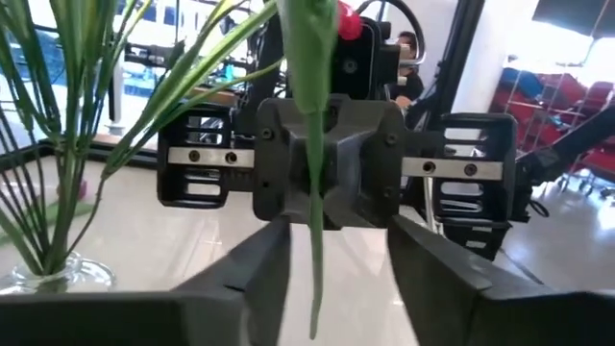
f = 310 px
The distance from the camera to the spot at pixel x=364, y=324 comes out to 33.2 cm.
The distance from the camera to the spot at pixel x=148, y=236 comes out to 40.3 cm.
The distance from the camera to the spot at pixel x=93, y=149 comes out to 59.9 cm.
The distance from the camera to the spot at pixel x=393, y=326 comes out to 33.6 cm.
